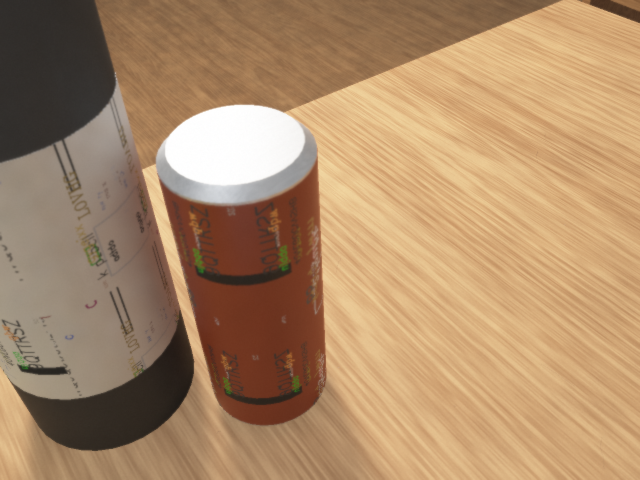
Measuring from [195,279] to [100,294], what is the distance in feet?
0.108

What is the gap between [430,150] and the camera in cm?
42.7

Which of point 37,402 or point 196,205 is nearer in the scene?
point 196,205

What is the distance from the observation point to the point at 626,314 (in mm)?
318

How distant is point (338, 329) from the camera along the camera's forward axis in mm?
317

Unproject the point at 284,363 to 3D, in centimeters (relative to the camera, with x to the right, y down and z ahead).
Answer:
(-1.4, 4.8, 24.6)

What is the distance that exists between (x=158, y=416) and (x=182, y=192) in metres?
0.128

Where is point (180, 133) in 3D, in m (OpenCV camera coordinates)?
(-0.046, -0.035, 0.209)

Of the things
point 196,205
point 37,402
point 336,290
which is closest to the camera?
point 196,205

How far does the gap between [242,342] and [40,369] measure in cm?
7.5

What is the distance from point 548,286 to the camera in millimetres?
334

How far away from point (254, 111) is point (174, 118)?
158.8 centimetres

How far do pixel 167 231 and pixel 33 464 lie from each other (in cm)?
15.0

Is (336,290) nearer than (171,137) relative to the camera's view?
No

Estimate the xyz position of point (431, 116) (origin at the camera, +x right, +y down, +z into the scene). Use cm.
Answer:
(8.1, -9.0, 45.8)

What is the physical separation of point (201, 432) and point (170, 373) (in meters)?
0.031

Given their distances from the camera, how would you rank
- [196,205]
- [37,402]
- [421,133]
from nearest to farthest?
[196,205] → [37,402] → [421,133]

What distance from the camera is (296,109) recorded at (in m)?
0.471

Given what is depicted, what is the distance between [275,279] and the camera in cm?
21.4

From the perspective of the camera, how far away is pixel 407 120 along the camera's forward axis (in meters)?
0.456

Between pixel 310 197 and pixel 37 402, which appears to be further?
pixel 37 402

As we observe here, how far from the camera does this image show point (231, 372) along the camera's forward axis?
250 mm

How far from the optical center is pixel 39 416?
0.262 meters
